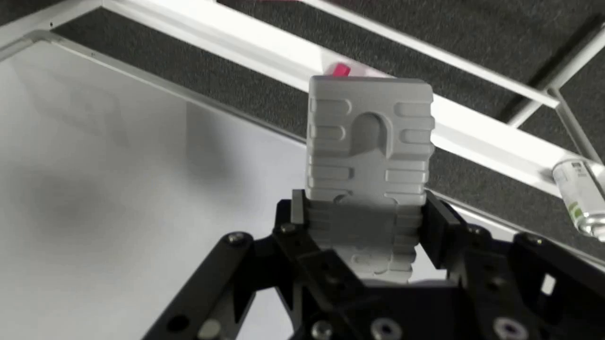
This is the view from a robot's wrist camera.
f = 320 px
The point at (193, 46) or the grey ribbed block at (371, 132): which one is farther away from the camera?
point at (193, 46)
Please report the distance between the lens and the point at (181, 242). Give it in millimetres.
409
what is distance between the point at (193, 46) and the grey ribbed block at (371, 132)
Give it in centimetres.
158.0
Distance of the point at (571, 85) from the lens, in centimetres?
121.6
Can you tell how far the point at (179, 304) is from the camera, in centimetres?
8.8
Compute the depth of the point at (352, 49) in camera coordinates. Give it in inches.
52.3
